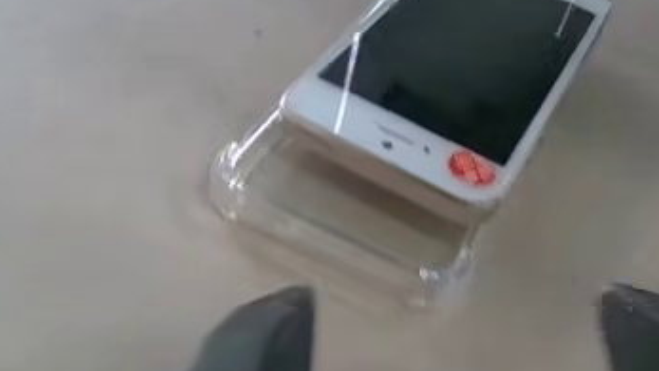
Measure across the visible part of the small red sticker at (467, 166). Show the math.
Actual size ≈ 1.1 cm
Edge pixels: (451, 158), (495, 180)
Size in pixels = √((495 - 451)² + (180 - 158)²) = 49 px
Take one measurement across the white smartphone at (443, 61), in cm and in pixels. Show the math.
Actual size ≈ 5.5 cm
Edge pixels: (367, 17), (546, 121)
Size in pixels = √((546 - 367)² + (121 - 17)²) = 207 px
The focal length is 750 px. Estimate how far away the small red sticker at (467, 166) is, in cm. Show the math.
Distance = focal length × actual size / size in pixels = 750 × 1.1 / 49 = 16.8 cm
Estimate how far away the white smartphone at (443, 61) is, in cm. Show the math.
Distance = focal length × actual size / size in pixels = 750 × 5.5 / 207 = 19.9 cm
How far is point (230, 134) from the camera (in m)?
0.175
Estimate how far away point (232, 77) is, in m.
0.188
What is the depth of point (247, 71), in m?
0.190
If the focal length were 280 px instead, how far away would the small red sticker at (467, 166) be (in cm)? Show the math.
Distance = focal length × actual size / size in pixels = 280 × 1.1 / 49 = 6.3 cm
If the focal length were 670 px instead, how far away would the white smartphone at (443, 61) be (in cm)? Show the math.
Distance = focal length × actual size / size in pixels = 670 × 5.5 / 207 = 17.8 cm
